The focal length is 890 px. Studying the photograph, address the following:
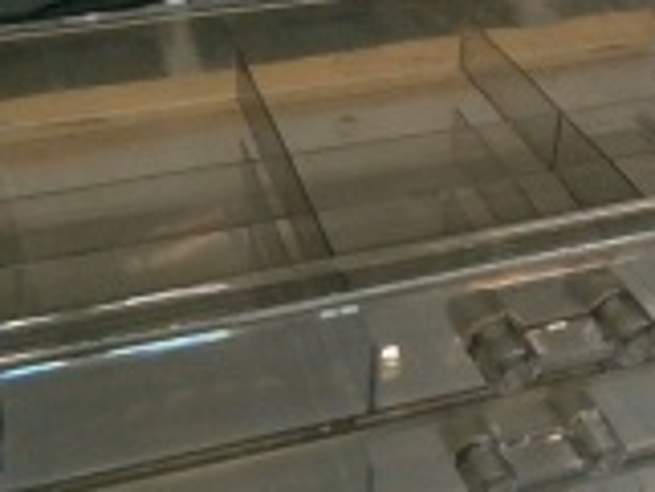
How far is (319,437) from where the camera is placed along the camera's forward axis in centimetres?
16.8

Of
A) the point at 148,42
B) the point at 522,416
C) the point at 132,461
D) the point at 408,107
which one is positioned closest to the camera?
the point at 132,461

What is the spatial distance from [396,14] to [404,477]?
0.137 m

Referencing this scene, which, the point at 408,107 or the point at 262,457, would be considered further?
the point at 408,107

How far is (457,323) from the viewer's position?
162 millimetres

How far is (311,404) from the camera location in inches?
6.45

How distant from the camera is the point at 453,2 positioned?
10.27 inches

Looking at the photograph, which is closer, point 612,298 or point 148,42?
point 612,298

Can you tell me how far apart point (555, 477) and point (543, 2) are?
14.5 cm

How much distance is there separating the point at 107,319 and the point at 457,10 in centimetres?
16.2

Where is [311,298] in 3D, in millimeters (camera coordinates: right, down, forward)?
(-3, 9, 149)

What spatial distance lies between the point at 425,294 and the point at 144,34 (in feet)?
0.408

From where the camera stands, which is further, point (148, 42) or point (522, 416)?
point (148, 42)

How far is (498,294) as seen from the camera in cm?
16.1

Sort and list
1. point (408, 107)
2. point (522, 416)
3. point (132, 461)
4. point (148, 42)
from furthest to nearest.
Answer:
point (408, 107), point (148, 42), point (522, 416), point (132, 461)

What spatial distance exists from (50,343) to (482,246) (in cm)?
7.6

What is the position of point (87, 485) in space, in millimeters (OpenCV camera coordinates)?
(-43, 43, 158)

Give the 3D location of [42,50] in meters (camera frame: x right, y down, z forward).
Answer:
(-0.075, -0.051, 0.233)

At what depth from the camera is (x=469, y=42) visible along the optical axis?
0.268m

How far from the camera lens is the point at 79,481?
6.21 inches

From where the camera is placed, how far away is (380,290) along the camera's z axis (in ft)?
0.499

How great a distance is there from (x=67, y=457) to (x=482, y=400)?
8.0cm

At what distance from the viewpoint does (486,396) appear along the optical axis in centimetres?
17.6
